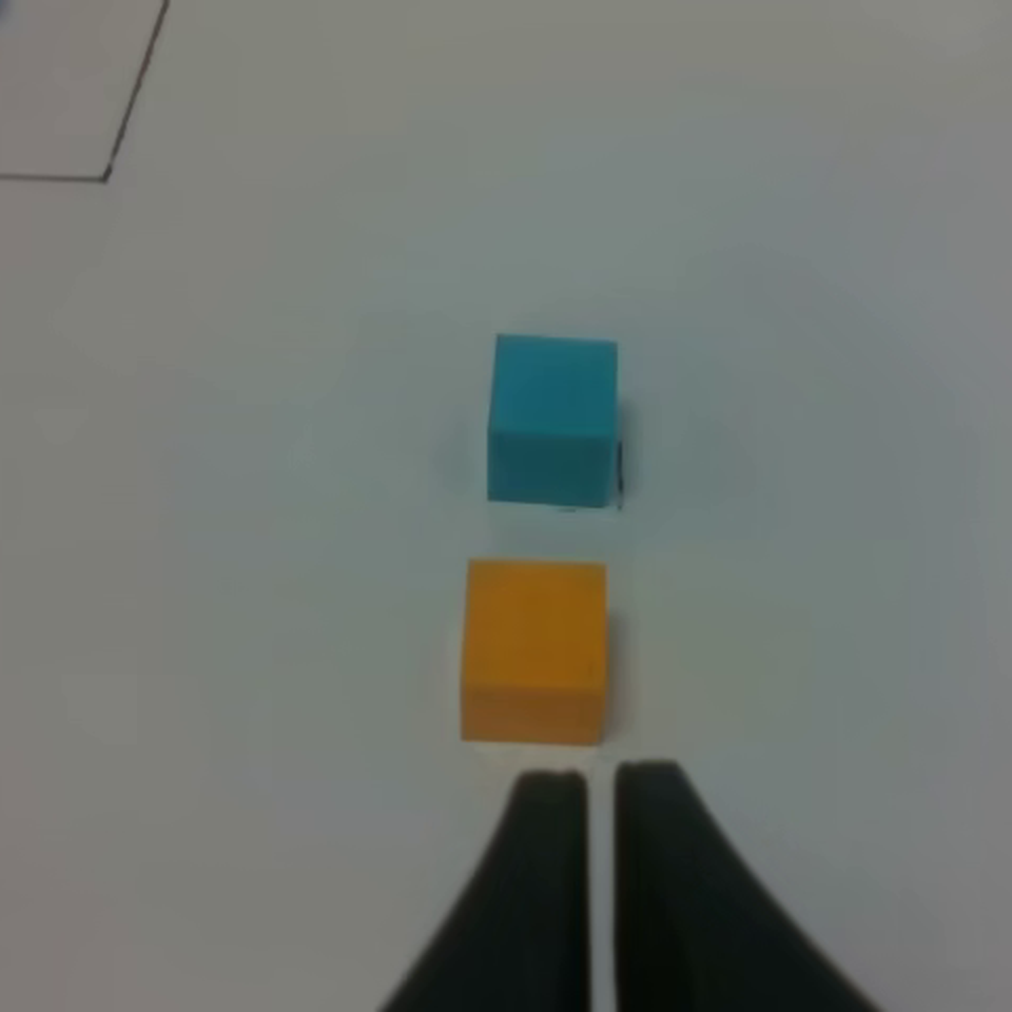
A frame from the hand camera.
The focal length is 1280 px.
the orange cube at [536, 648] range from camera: 35.7 centimeters
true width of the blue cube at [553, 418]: 4.1 centimeters
